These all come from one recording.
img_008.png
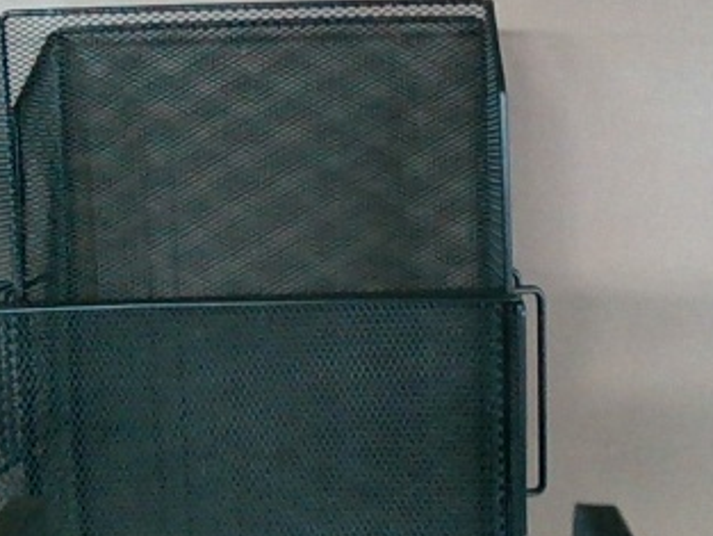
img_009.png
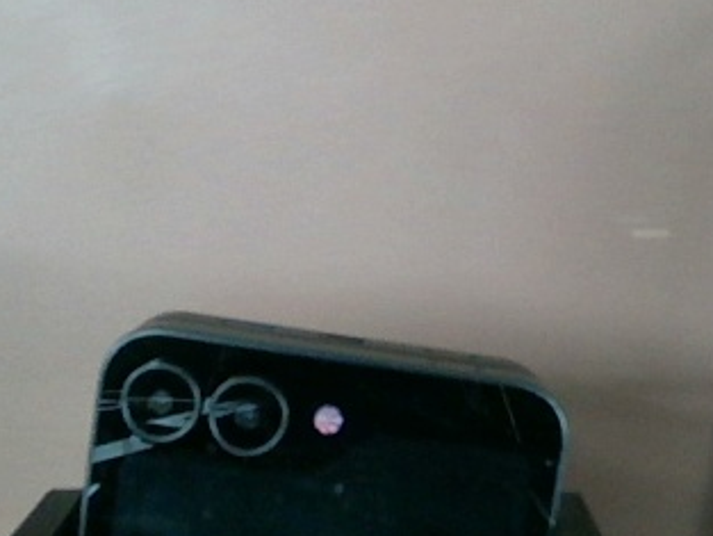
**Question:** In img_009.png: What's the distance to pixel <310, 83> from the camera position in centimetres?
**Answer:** Around 30.0 centimetres.

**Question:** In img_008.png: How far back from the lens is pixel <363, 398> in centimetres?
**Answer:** The depth is 51.1 centimetres.

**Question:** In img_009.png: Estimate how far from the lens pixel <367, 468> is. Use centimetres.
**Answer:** Around 13.9 centimetres.

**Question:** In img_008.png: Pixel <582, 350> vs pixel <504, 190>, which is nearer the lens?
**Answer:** Pixel <504, 190> is nearer.

